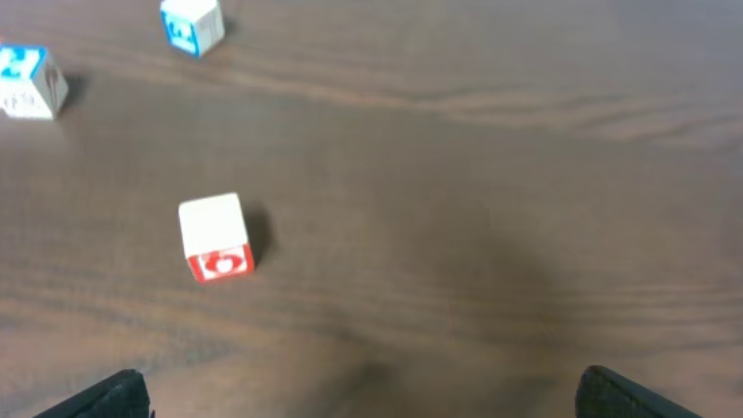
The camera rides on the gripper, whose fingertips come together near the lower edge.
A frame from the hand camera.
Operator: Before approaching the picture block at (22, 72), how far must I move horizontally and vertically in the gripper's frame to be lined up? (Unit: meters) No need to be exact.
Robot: left 0.20m / up 0.06m
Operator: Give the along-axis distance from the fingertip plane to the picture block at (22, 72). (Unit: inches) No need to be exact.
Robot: 8in
